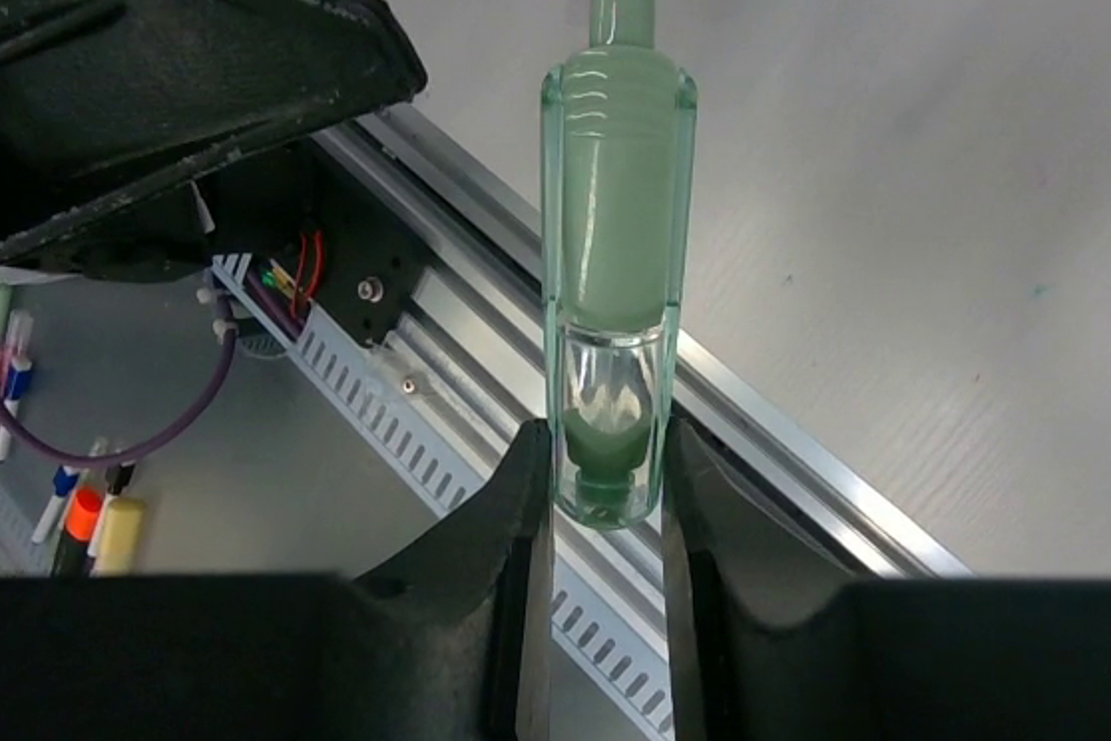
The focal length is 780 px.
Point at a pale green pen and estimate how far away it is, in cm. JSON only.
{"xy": [616, 192], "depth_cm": 12.9}
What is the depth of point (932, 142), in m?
0.281
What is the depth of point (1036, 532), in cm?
28.4
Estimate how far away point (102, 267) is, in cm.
33.5
